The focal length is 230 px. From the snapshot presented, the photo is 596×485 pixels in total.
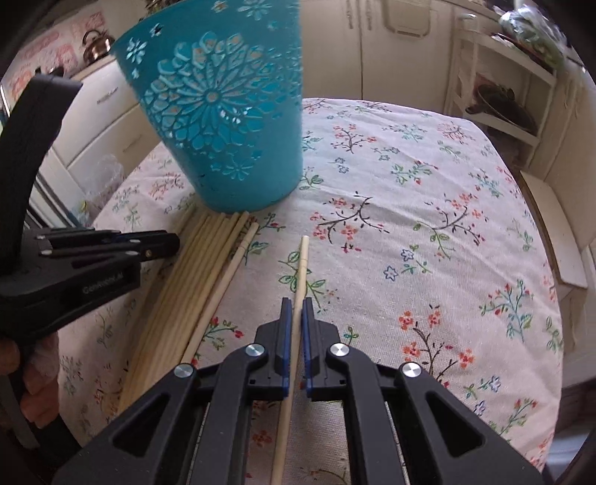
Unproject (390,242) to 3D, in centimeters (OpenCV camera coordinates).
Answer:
(6.3, -0.5, 14.8)

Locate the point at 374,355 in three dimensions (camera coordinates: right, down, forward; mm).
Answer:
(41, 56, 108)

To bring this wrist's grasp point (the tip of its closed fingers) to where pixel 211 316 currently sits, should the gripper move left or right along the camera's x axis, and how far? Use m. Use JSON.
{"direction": "left", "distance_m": 0.056}

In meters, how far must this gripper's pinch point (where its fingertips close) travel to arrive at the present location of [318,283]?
0.02

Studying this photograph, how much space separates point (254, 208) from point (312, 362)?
132mm

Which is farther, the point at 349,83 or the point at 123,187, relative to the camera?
the point at 349,83

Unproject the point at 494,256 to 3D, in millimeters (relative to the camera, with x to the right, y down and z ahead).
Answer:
(149, 5, 125)

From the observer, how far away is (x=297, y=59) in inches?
4.21

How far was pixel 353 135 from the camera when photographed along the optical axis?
22.8 centimetres

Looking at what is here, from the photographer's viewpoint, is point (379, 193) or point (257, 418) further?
point (379, 193)

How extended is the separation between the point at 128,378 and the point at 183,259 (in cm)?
10.2

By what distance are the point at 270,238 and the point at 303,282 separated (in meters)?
0.04

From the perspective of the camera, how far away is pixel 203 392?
0.202 feet

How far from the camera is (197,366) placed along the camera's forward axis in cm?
11.5

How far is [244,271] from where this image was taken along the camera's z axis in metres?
0.15

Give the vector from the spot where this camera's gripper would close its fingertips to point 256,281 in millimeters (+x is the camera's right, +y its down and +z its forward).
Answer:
(-27, -16, 15)

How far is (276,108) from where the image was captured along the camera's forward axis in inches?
4.72

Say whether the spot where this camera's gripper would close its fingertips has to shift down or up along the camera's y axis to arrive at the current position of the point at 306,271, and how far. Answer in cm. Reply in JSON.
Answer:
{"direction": "up", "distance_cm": 2.3}

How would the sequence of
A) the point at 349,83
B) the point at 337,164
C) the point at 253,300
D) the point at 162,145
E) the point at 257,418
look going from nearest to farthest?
the point at 257,418
the point at 253,300
the point at 337,164
the point at 162,145
the point at 349,83

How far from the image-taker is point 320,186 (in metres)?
0.19

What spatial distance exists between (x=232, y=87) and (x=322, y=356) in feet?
0.44

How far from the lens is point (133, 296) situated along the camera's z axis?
146mm

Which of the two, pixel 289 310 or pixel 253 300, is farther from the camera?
pixel 253 300

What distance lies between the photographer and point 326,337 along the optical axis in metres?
0.09

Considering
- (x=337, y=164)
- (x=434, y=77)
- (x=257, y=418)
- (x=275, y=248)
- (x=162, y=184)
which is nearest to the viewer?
(x=257, y=418)

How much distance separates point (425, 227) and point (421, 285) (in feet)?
0.16

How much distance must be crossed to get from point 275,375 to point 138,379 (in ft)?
0.39
